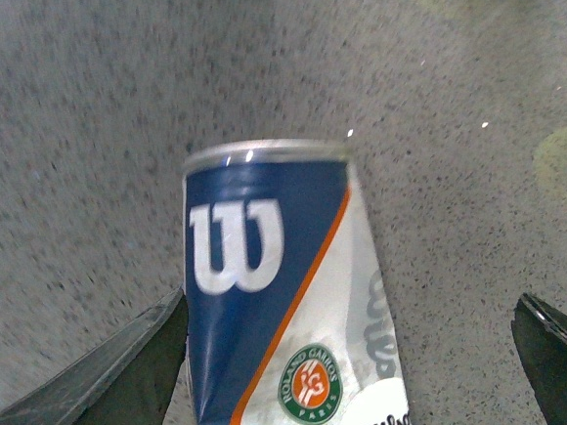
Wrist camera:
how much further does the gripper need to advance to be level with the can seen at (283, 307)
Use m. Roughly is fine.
Around 0.02 metres to go.
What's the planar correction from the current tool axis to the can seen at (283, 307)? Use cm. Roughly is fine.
Move 2 centimetres left and 2 centimetres down.
